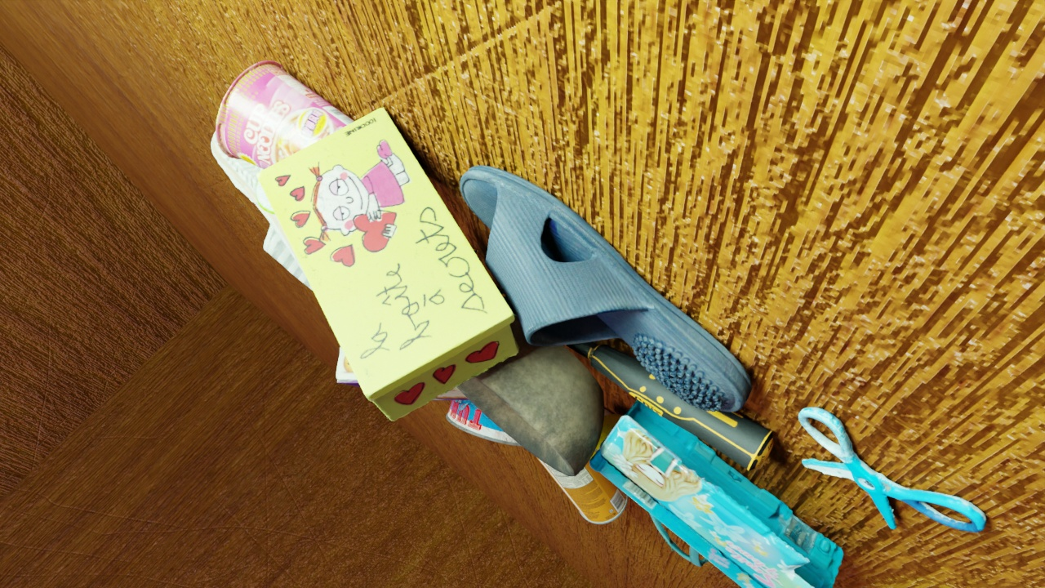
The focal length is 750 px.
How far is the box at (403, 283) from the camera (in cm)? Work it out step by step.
Edge pixels: (323, 138), (455, 388)
Actual size parallel to the image plane ~ 22.2 cm
Size in pixels = sqrt((455 - 323)**2 + (388 - 138)**2) = 283 px
Depth = focal length * actual size / size in pixels = 750 * 22.2 / 283 = 58.8 cm
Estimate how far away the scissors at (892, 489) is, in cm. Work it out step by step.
Edge pixels: (798, 413), (982, 531)
Actual size parallel to the image plane ~ 14.8 cm
Size in pixels = sqrt((982 - 798)**2 + (531 - 413)**2) = 219 px
Depth = focal length * actual size / size in pixels = 750 * 14.8 / 219 = 50.7 cm
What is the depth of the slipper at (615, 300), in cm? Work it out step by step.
Edge pixels: (468, 170), (736, 410)
Actual size parallel to the image plane ~ 26.5 cm
Size in pixels = sqrt((736 - 468)**2 + (410 - 170)**2) = 360 px
Depth = focal length * actual size / size in pixels = 750 * 26.5 / 360 = 55.2 cm
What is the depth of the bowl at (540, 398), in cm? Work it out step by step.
Edge pixels: (472, 378), (580, 471)
Actual size parallel to the image plane ~ 12.7 cm
Size in pixels = sqrt((580 - 472)**2 + (471 - 378)**2) = 143 px
Depth = focal length * actual size / size in pixels = 750 * 12.7 / 143 = 66.6 cm
